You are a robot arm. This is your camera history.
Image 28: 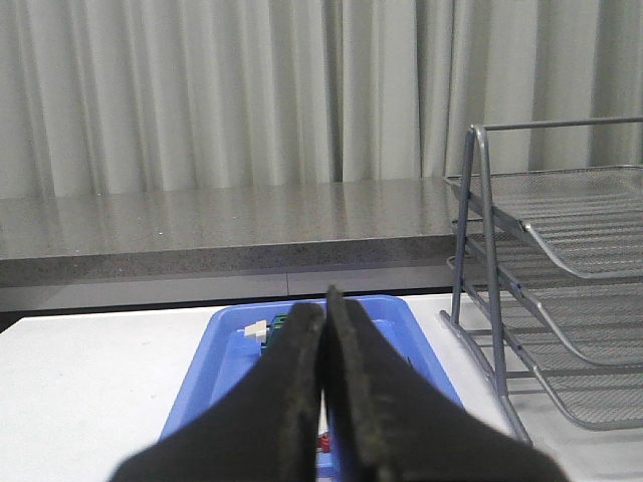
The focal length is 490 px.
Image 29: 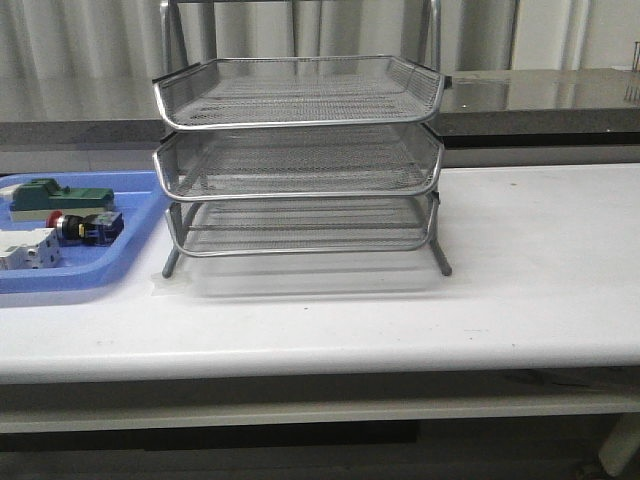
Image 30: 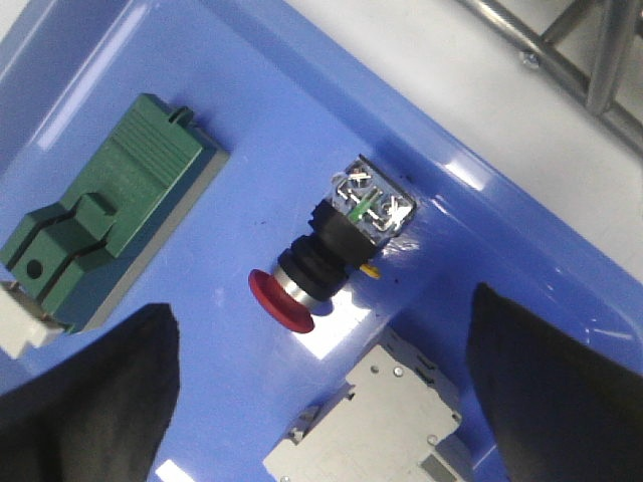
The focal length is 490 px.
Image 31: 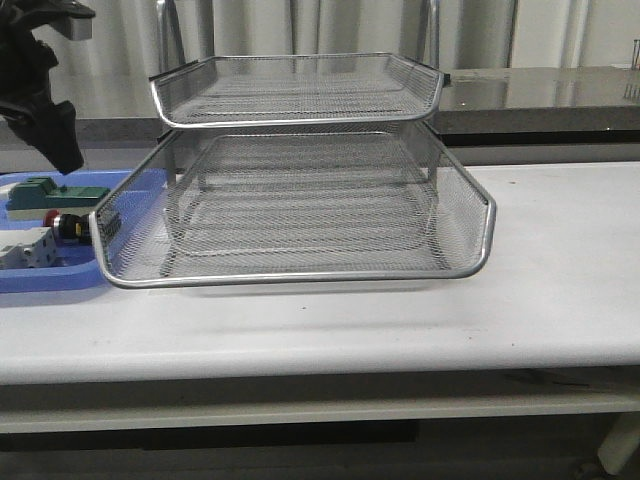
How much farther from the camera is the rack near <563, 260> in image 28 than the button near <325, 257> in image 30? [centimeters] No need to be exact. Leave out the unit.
18
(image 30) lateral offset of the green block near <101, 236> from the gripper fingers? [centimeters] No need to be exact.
left by 10
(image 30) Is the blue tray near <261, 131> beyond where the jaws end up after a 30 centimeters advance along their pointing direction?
No.
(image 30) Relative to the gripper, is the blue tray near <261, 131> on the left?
Yes.
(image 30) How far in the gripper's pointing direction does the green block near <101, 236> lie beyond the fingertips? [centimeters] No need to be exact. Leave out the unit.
11
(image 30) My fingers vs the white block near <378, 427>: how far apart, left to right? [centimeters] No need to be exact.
right by 2
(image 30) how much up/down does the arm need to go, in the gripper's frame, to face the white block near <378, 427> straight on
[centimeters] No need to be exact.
down by 7
